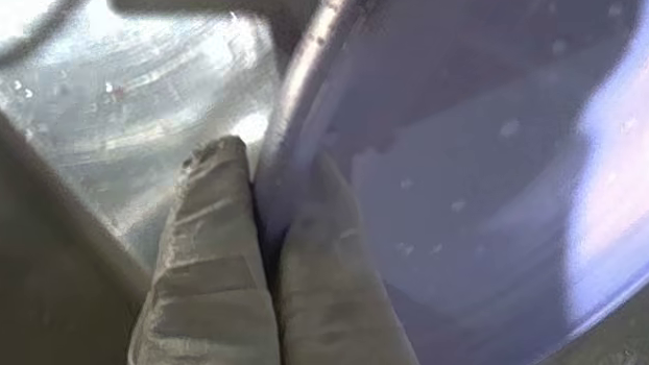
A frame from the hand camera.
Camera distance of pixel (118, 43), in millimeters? Approximately 217 millimeters
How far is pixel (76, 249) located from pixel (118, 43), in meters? Approximately 0.086 meters
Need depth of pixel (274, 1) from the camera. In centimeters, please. Approximately 22.8 centimeters
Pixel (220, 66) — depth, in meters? Approximately 0.229 meters
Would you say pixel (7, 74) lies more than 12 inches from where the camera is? No
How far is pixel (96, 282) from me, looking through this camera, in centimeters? Approximately 26.0 centimeters
